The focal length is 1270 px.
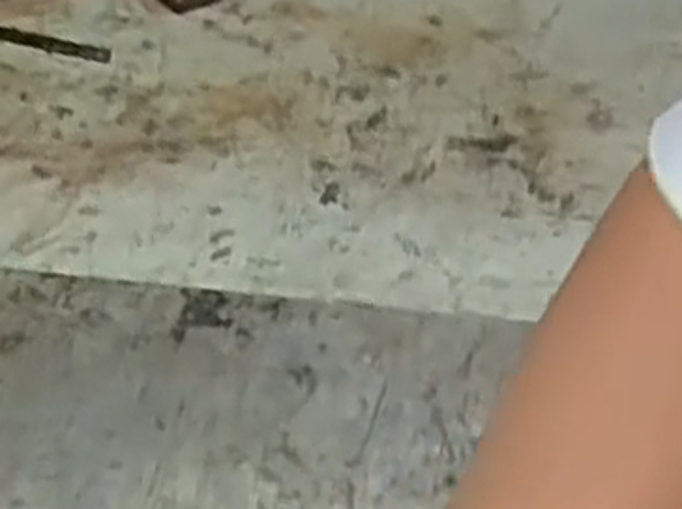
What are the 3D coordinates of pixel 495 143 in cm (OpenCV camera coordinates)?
(9.6, -6.9, 79.5)

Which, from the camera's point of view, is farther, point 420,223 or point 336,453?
point 420,223

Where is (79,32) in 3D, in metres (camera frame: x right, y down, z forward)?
(-0.202, -0.172, 0.972)

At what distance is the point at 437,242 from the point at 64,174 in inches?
9.29

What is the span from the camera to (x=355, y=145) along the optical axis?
81.1 cm

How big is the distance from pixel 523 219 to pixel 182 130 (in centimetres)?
23.1

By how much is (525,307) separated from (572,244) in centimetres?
8.8

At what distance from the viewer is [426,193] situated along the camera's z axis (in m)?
0.76

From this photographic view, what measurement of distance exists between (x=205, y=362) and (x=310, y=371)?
0.05m

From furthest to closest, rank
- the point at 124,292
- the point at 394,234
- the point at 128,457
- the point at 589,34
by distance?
1. the point at 589,34
2. the point at 394,234
3. the point at 124,292
4. the point at 128,457

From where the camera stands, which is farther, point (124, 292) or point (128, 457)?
point (124, 292)

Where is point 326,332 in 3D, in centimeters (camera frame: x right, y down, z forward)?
(-0.7, 3.7, 61.3)

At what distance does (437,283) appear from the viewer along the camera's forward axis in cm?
66.8

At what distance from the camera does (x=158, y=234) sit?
709 millimetres

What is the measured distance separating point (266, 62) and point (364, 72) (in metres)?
0.07

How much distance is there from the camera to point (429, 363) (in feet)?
1.94

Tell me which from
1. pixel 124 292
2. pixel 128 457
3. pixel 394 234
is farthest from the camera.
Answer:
pixel 394 234

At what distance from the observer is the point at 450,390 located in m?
0.58

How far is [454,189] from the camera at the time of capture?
0.75 metres

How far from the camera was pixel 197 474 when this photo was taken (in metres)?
0.53

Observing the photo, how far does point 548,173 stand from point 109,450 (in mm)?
343

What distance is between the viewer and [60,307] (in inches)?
24.85

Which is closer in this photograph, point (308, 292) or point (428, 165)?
point (308, 292)
